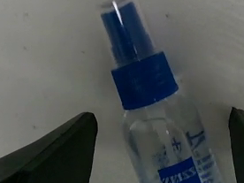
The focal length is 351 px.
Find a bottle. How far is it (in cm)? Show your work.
Location: (169, 158)
Edges: (131, 159), (204, 132)
Size in the image = √((204 − 131)² + (159 − 132)²) = 78 px
True size ≈ 3.2 cm
Depth = focal length × true size ÷ size in the image = 351 × 3.2 ÷ 78 = 14.4 cm
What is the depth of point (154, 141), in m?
0.13
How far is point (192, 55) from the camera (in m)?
0.15
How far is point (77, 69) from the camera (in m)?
0.16
